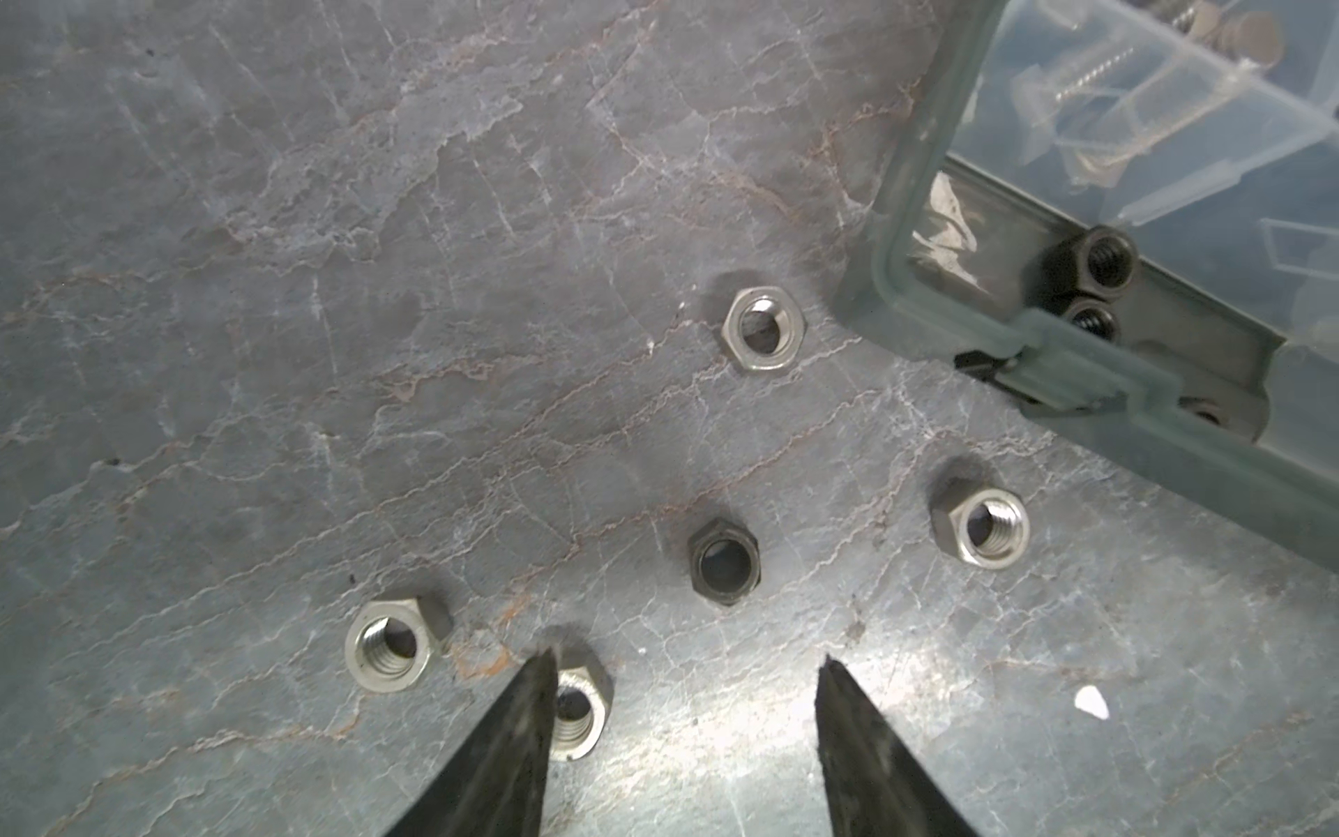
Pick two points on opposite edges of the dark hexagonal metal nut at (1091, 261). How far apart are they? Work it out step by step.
True size ≈ 2.1 cm
Edges: (1079, 234), (1109, 300)
Size in the image = √((1109 - 1079)² + (300 - 234)²) = 72 px
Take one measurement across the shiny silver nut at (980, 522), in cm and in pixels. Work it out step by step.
True size ≈ 2.2 cm
Edges: (973, 564), (987, 487)
Size in the image = √((987 - 973)² + (564 - 487)²) = 78 px
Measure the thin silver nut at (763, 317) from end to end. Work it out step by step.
True size ≈ 2.3 cm
Edges: (763, 287), (763, 370)
Size in the image = 370 - 287 = 83 px
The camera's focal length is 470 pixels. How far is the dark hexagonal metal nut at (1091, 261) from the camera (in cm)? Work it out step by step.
Depth = focal length · true size / size in the image = 470 · 2.1 / 72 = 13.7 cm
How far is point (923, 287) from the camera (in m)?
0.104
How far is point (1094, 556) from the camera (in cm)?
15.5
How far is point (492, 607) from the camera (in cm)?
14.4
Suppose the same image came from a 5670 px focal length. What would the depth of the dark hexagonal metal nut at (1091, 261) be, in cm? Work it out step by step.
Depth = focal length · true size / size in the image = 5670 · 2.1 / 72 = 165.4 cm
